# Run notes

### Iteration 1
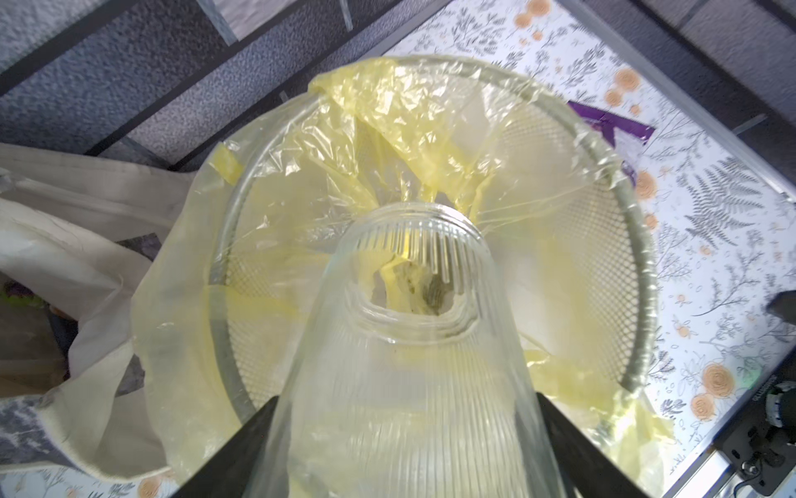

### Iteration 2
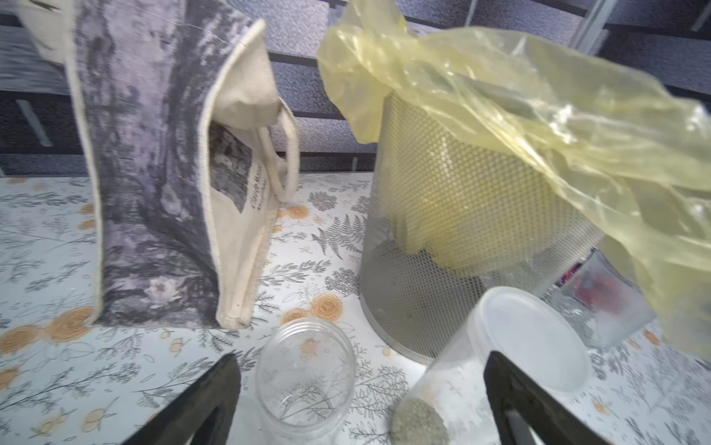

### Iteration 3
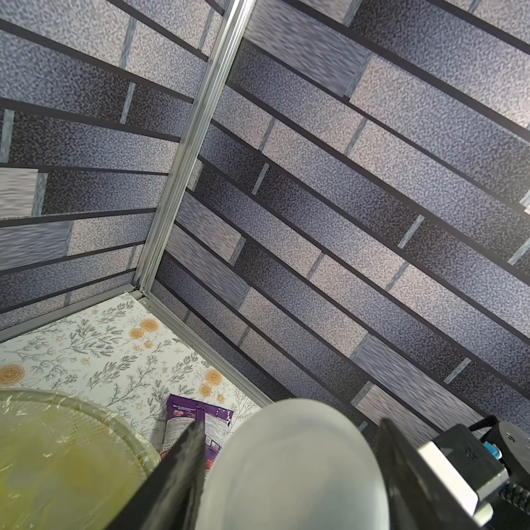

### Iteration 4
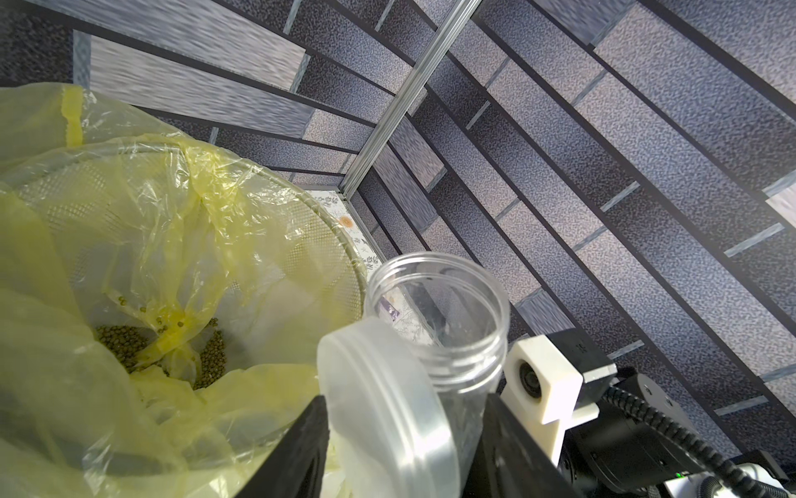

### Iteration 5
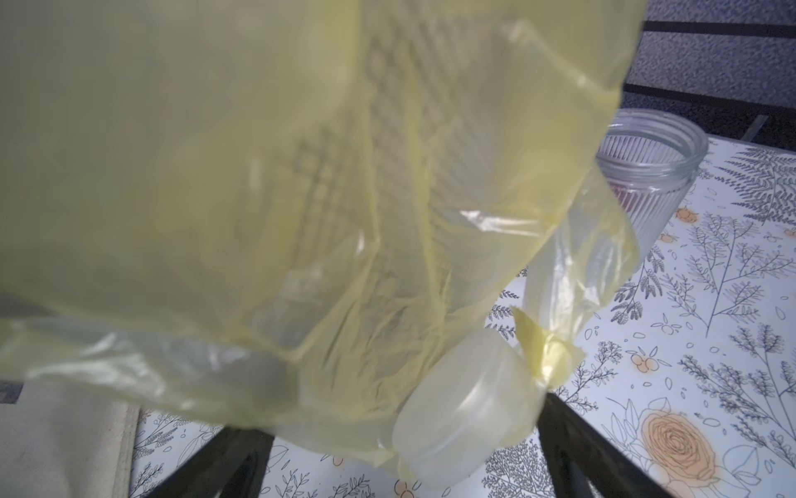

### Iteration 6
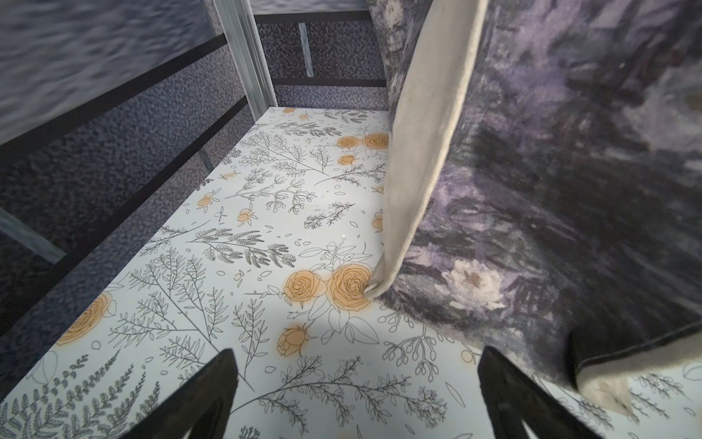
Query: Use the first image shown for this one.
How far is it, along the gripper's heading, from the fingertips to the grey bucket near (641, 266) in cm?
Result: 6.1 centimeters
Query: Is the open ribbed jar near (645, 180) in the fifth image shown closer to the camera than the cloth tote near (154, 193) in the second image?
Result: yes
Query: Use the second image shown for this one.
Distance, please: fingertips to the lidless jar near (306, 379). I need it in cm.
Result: 19.8 centimeters
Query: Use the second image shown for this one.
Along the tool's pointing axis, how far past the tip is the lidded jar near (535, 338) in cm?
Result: 3.1 centimeters
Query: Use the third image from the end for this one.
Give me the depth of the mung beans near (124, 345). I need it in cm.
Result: 27.7 centimeters
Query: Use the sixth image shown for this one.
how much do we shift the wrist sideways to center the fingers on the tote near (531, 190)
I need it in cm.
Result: right: 9.0 centimeters
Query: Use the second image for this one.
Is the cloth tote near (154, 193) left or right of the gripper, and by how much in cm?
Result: left: 19.3 centimeters
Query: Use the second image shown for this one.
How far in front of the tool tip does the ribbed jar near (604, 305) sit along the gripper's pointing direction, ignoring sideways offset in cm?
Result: 15.9 centimeters
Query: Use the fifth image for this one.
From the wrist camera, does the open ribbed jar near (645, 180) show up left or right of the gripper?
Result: right
